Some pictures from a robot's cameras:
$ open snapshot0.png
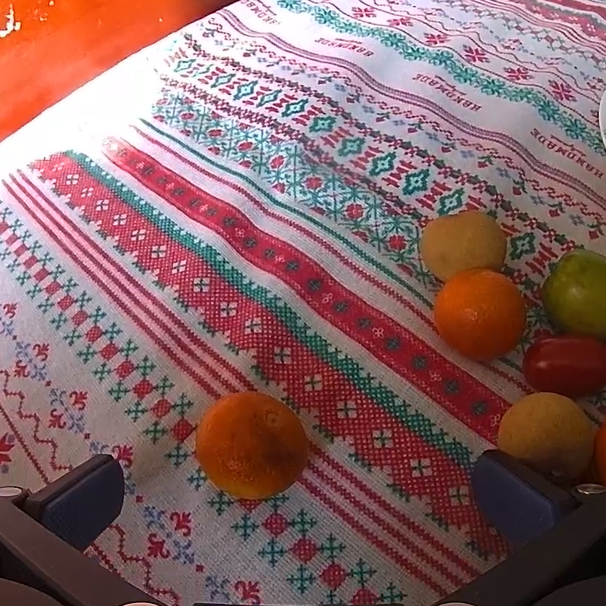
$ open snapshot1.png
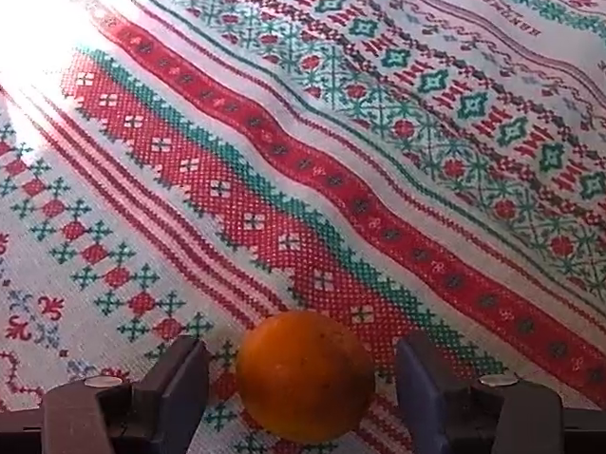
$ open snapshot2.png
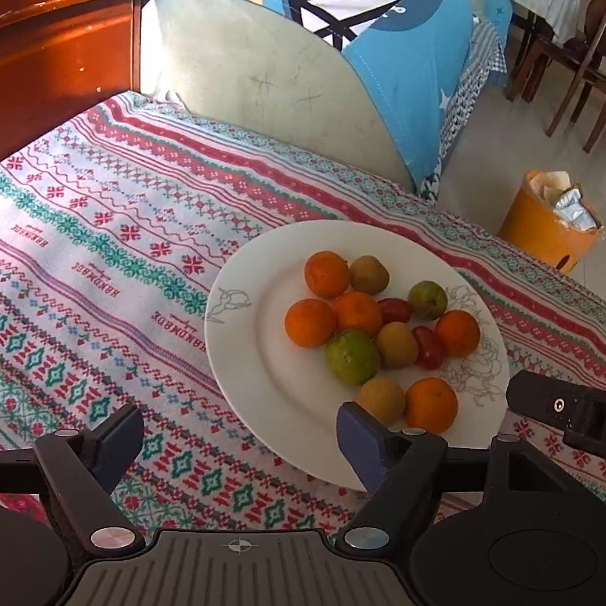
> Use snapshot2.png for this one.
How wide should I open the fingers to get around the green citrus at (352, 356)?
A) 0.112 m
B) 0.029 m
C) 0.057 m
B
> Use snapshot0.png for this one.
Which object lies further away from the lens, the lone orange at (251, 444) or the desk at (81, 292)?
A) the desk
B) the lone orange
A
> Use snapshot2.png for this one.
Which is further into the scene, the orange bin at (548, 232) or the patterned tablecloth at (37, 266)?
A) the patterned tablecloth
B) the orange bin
B
